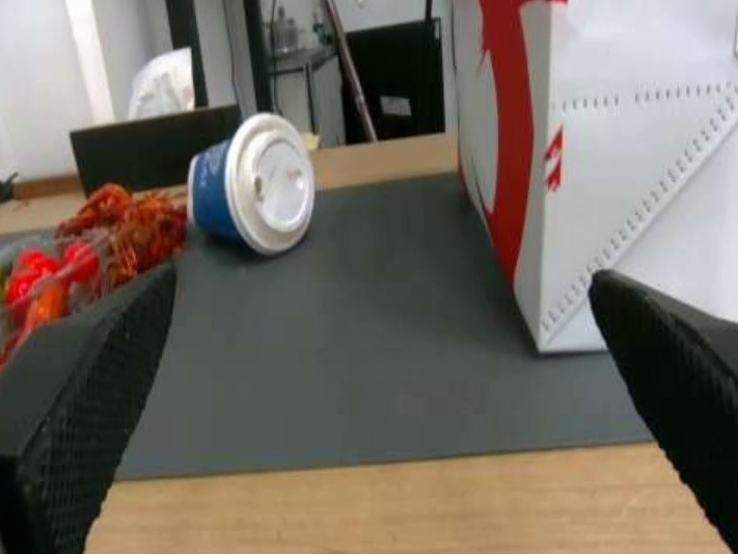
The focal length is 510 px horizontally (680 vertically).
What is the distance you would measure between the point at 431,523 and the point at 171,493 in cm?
11.5

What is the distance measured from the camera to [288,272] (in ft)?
1.337

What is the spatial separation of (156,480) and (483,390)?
0.159 m

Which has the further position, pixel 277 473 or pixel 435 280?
pixel 435 280

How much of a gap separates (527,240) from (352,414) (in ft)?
0.377

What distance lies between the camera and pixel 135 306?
10.0 cm

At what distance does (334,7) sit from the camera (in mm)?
2572

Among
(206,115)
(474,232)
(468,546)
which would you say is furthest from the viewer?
(206,115)

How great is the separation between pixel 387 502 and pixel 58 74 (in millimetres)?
798

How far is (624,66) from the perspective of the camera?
0.756 ft

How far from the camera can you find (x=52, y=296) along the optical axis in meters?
0.326

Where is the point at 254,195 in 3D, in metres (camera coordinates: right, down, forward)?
(-0.095, -0.050, 0.415)

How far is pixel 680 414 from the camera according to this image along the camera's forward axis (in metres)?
0.098

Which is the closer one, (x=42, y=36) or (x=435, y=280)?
(x=435, y=280)

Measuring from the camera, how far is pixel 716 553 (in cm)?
17.3

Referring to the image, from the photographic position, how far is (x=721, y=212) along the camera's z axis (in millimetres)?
244

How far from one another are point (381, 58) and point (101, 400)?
107.68 inches

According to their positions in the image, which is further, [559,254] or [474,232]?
[474,232]

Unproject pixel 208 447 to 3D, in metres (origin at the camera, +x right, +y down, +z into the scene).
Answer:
(-0.079, 0.063, 0.244)

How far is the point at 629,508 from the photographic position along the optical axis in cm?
19.0

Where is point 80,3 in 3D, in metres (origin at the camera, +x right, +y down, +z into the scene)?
(-0.460, -0.326, 0.766)

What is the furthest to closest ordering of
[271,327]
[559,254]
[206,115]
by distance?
1. [206,115]
2. [271,327]
3. [559,254]

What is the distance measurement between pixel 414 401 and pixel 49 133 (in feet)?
2.585
